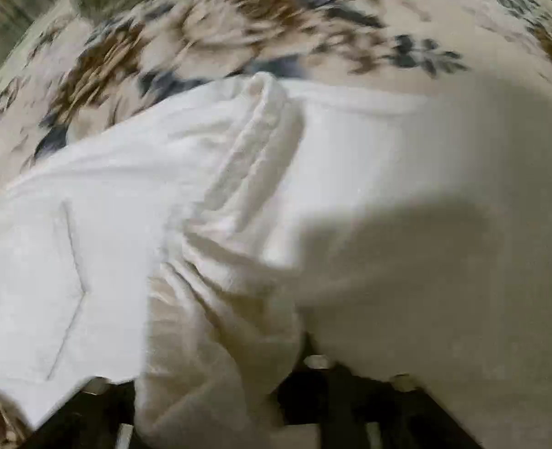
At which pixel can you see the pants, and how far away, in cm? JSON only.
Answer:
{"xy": [294, 209], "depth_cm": 11.8}

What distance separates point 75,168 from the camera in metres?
0.16

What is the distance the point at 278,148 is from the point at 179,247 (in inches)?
2.48

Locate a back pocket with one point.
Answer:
(33, 282)

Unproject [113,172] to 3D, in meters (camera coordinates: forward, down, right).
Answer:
(0.148, -0.032, -0.096)

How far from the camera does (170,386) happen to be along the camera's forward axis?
70mm

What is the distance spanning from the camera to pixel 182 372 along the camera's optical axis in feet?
0.24

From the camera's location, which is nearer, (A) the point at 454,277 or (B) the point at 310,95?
(A) the point at 454,277

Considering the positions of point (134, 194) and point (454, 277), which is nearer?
point (454, 277)

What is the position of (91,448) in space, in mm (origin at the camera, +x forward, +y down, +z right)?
(41, 53, -42)

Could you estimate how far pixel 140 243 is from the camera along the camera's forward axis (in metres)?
0.13

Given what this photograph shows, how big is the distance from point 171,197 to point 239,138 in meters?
0.04

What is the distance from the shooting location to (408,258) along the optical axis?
99mm

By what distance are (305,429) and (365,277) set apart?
58 millimetres

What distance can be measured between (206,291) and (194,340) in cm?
1.9

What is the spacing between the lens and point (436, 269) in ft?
0.31

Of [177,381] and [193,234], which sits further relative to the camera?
[193,234]

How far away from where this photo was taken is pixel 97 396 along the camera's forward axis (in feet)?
0.19

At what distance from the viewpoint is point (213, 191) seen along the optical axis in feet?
0.41
